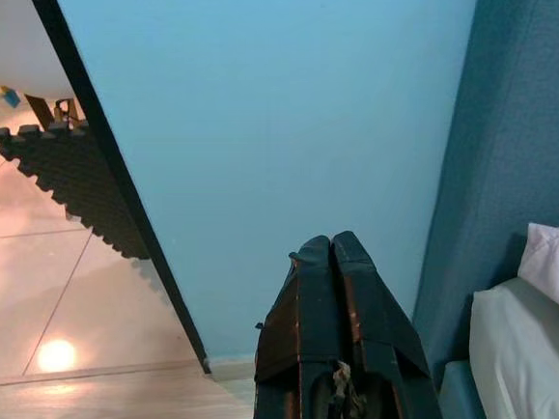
From where the picture was taken, point (41, 417) is about 0.83 metres away.
In this image, the depth of point (356, 152) is roughly 0.50 metres.
Between point (33, 388) and point (545, 49), the one that lies farther from the camera is point (33, 388).
Looking at point (381, 314) and point (249, 114), the camera sits closer to point (381, 314).
Relative to the camera, point (165, 31) sits at a depth of 0.39 metres.
The 3D distance between point (249, 114) and point (381, 314) comes to 0.41 metres.
